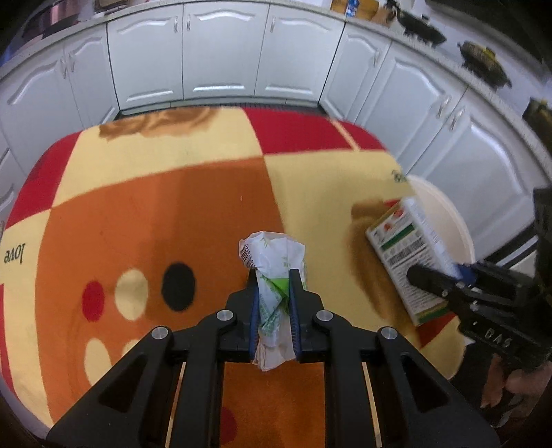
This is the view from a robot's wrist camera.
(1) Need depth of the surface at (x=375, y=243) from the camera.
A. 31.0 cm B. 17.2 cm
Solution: B
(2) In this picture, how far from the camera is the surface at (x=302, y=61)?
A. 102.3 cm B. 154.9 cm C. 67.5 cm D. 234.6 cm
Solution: A
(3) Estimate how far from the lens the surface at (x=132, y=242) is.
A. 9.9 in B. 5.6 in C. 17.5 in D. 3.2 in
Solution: B
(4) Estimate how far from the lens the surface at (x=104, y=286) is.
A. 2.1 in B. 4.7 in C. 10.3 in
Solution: B
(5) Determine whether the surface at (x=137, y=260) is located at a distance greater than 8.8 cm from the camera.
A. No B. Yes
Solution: B
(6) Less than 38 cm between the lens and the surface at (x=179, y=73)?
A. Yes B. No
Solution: B
